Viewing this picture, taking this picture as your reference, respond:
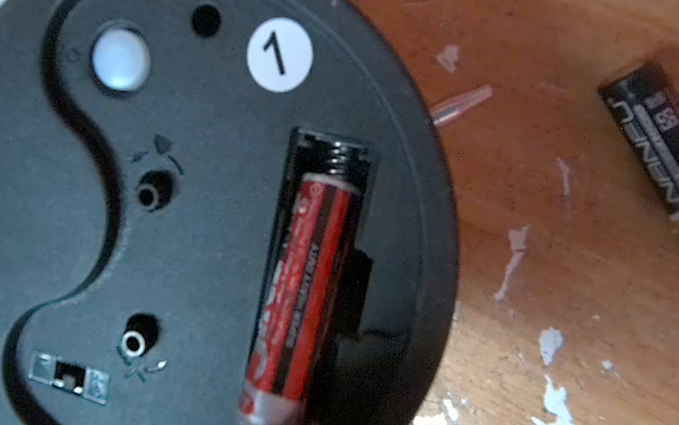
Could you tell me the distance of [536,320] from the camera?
0.147m

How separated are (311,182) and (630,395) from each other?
112mm

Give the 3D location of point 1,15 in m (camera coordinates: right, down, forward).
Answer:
(-0.070, -0.038, 0.094)

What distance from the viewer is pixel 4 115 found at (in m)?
0.098

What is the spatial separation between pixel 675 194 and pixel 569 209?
2.4 centimetres

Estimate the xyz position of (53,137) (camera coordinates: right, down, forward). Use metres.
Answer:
(-0.060, -0.015, 0.097)

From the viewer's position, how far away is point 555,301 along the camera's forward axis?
0.479ft

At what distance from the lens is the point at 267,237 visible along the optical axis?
3.87 inches

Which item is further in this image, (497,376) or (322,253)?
(497,376)

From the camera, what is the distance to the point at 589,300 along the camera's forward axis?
145 millimetres

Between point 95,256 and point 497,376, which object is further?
point 497,376

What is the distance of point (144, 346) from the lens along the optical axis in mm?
103

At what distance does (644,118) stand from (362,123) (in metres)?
0.075

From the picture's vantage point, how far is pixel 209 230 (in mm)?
99

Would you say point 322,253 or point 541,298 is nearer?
point 322,253

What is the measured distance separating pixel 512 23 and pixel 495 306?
7.4 cm

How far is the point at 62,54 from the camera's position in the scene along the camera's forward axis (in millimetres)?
97

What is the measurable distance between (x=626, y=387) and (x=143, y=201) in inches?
5.36

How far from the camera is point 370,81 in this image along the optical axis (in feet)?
0.296

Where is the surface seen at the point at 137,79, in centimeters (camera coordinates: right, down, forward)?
(-4.2, -2.6, 9.6)

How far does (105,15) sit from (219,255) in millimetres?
51
